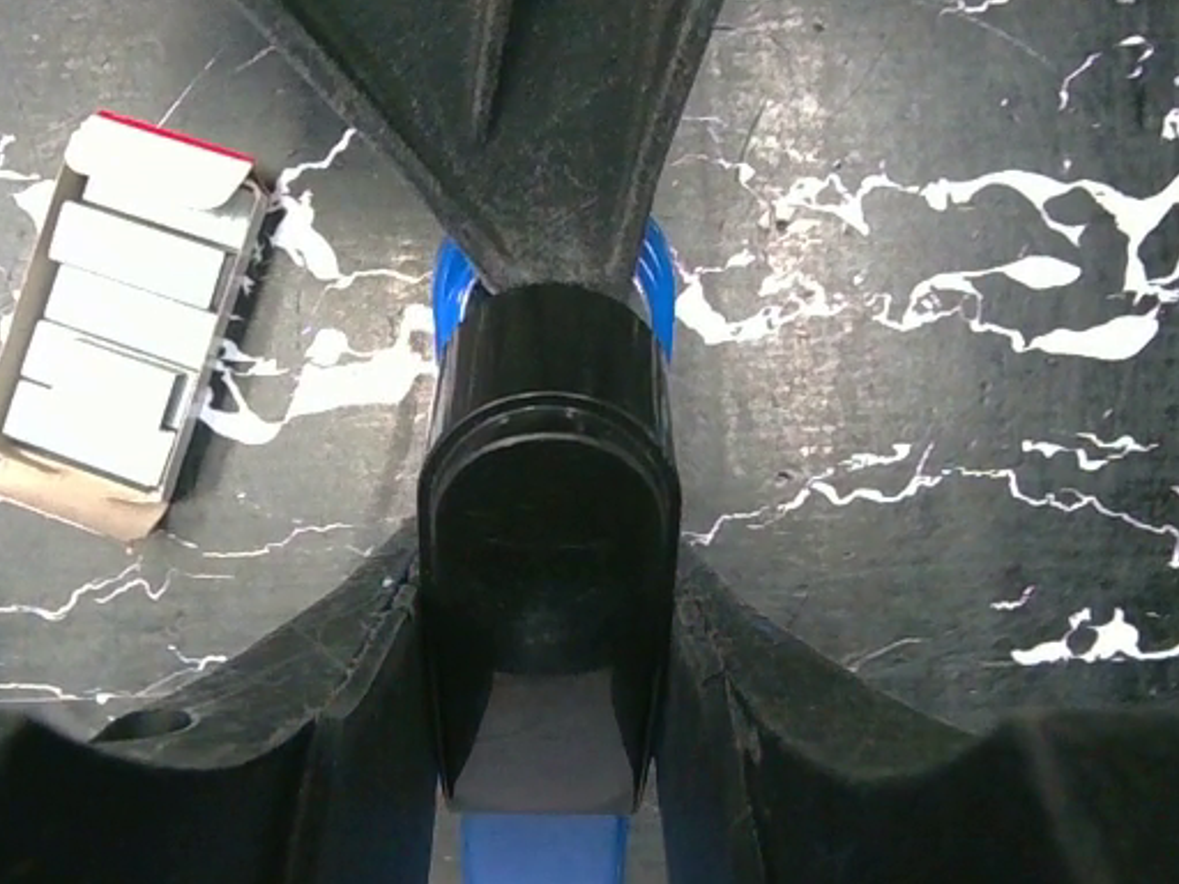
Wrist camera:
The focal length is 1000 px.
### What is the longest measurement of the box near column 95, row 392?
A. 12.5 centimetres B. 8.1 centimetres
B. 8.1 centimetres

